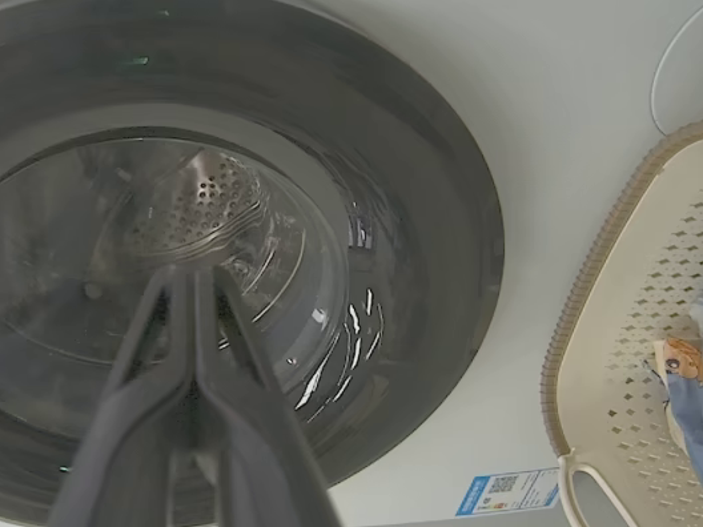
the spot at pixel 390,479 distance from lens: 26.5 inches
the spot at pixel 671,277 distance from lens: 22.2 inches
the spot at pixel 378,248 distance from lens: 18.3 inches
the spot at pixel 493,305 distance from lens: 19.9 inches
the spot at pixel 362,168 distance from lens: 16.2 inches
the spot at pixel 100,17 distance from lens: 11.5 inches
